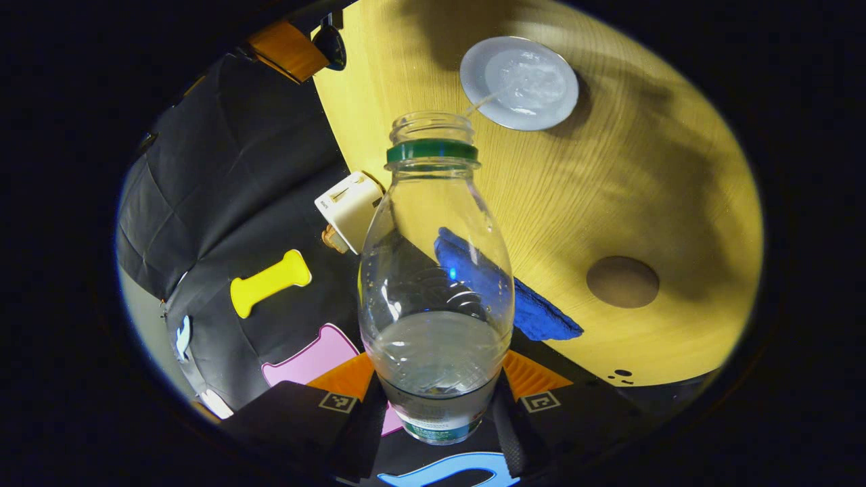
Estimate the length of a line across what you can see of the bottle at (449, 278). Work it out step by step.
True span: about 6.2 cm
Edges: (358, 278), (512, 278)
Span in the image = 512 - 358 = 154 px
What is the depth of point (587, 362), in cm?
30.7
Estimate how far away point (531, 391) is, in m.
0.07
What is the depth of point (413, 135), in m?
0.07
